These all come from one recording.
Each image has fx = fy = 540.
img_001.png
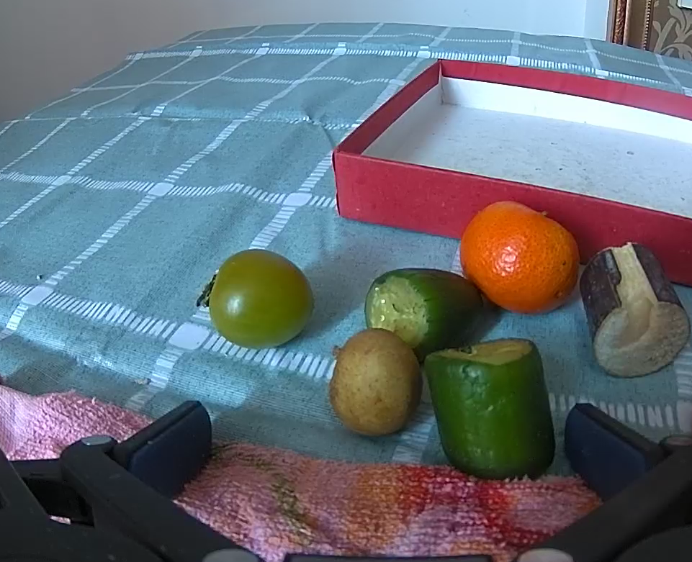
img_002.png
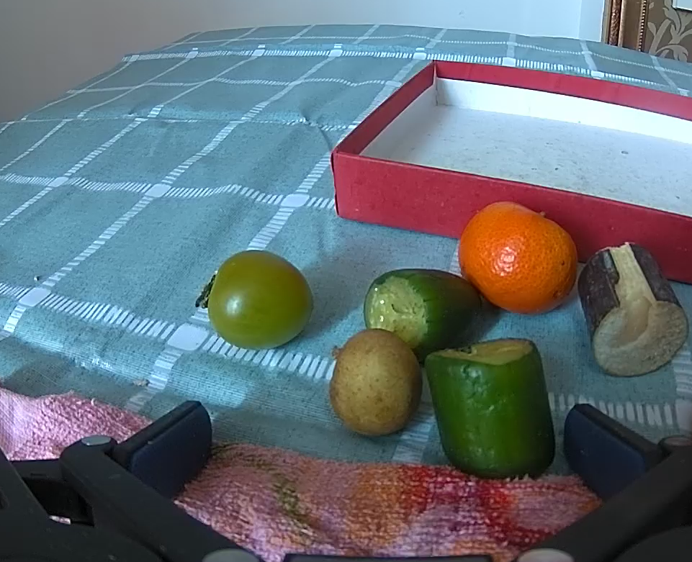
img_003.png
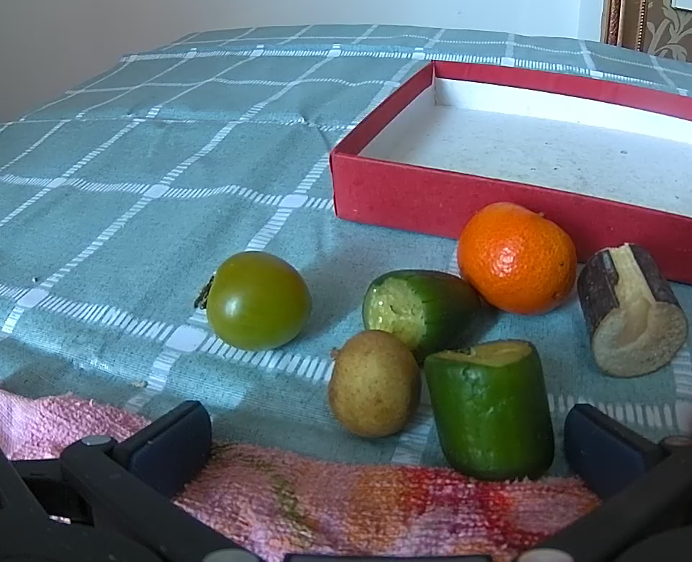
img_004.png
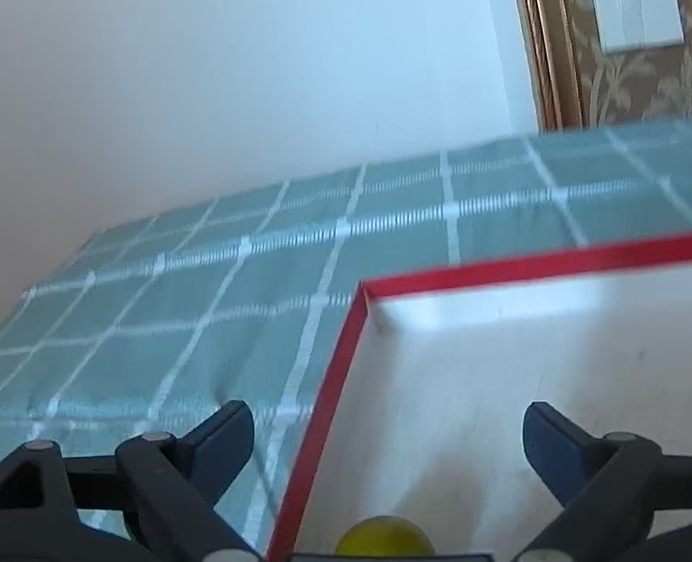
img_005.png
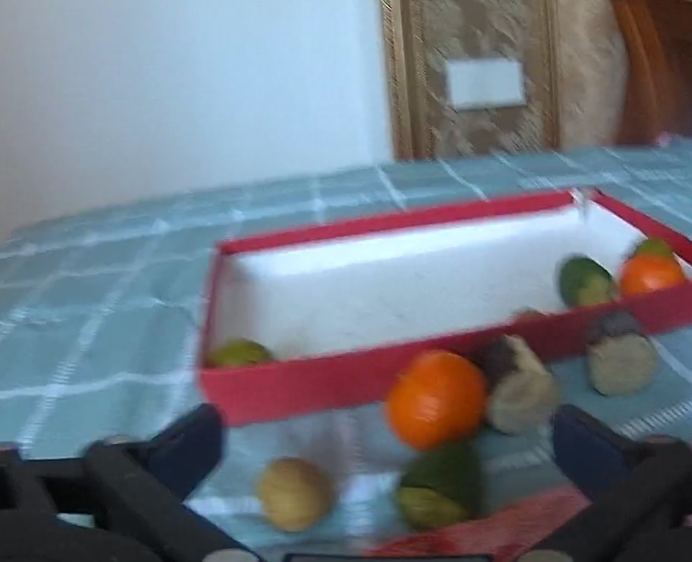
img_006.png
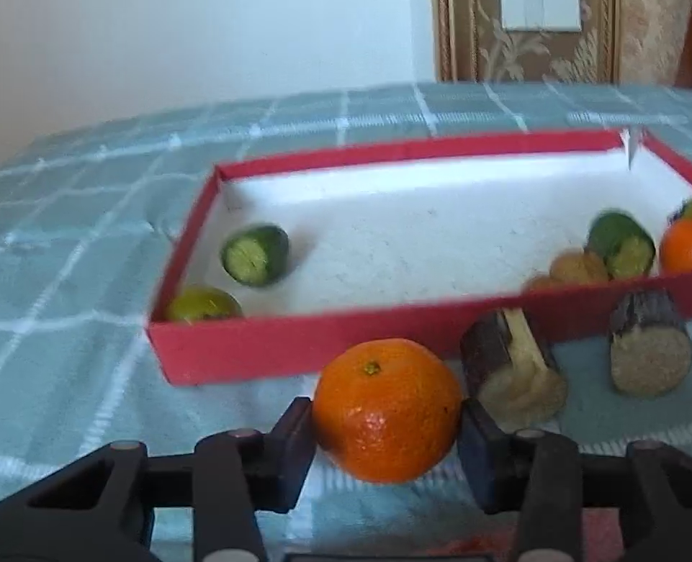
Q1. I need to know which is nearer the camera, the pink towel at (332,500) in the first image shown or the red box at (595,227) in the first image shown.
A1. pink towel

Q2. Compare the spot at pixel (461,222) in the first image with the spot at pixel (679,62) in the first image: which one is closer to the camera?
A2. spot at pixel (461,222) in the first image

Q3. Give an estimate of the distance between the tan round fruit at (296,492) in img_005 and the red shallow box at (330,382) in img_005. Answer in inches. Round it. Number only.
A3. 3

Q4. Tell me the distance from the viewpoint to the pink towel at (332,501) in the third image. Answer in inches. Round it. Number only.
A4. 5

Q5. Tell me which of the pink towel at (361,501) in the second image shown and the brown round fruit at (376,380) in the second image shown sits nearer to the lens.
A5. pink towel

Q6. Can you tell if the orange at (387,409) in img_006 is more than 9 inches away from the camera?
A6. no

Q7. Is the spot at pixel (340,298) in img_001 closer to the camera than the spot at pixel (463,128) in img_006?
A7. yes

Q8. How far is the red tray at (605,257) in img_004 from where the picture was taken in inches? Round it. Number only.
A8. 10

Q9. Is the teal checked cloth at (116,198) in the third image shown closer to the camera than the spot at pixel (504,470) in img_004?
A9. no

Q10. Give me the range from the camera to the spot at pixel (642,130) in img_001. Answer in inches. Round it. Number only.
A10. 13

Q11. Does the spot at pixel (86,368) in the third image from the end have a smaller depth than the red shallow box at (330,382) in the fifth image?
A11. no

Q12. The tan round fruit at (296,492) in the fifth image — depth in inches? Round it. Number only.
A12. 7

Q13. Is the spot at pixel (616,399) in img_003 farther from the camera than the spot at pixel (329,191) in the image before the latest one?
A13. no

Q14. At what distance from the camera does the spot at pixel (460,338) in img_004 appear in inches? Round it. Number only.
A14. 11

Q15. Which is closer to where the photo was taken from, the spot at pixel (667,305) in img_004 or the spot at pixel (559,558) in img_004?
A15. spot at pixel (559,558) in img_004

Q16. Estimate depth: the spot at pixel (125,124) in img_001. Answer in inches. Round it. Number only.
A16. 15

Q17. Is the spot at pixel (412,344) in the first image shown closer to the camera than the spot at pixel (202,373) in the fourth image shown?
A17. yes

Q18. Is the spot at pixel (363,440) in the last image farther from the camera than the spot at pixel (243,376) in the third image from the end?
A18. no

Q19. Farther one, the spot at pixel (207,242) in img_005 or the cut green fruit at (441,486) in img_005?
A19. spot at pixel (207,242) in img_005

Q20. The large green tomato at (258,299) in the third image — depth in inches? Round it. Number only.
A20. 7

